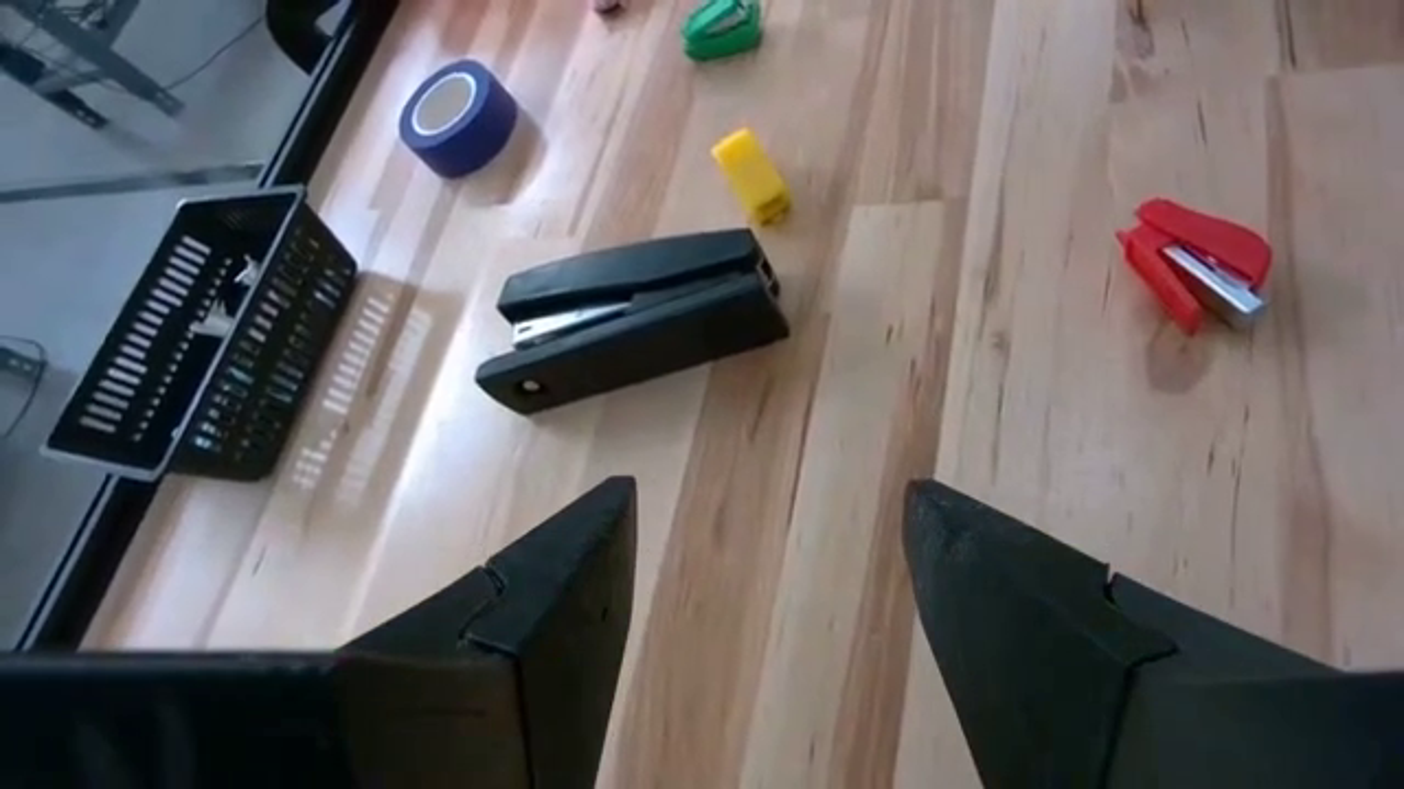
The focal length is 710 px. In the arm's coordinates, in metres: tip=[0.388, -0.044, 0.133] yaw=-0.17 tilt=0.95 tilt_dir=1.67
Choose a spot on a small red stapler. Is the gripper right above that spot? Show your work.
Small red stapler: at (1198, 259)
Going straight down, the gripper lands at: (891, 673)
Offset right in the image ≈ 0.108 m
Offset up in the image ≈ 0.105 m
Image right, in the arm's axes = (cos(yaw), sin(yaw)) = (cos(-0.17), sin(-0.17)) = (0.986, -0.169)
Image up, in the arm's axes = (-sin(yaw), cos(yaw)) = (0.169, 0.986)
Move = offset right × image right + offset up × image up = 0.108 × (0.986, -0.169) + 0.105 × (0.169, 0.986) = (0.124, 0.085) m
Goal = tip + move = (0.388, -0.044) + (0.124, 0.085) = (0.512, 0.041) m
Distance to move = √(0.124² + 0.085²) = 0.150 m
Lined up (within 0.02 m)? 0.150 ≥ 0.02, so no
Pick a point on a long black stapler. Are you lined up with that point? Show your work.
Long black stapler: at (637, 323)
Going straight down, the gripper lands at: (891, 673)
Offset right in the image ≈ -0.070 m
Offset up in the image ≈ 0.120 m
Image right, in the arm's axes = (cos(yaw), sin(yaw)) = (cos(-0.17), sin(-0.17)) = (0.986, -0.169)
Image up, in the arm's axes = (-sin(yaw), cos(yaw)) = (0.169, 0.986)
Move = offset right × image right + offset up × image up = -0.070 × (0.986, -0.169) + 0.120 × (0.169, 0.986) = (-0.049, 0.130) m
Goal = tip + move = (0.388, -0.044) + (-0.049, 0.130) = (0.339, 0.086) m
Distance to move = √((-0.049)² + 0.130²) = 0.139 m
Lined up (within 0.02 m)? 0.139 ≥ 0.02, so no
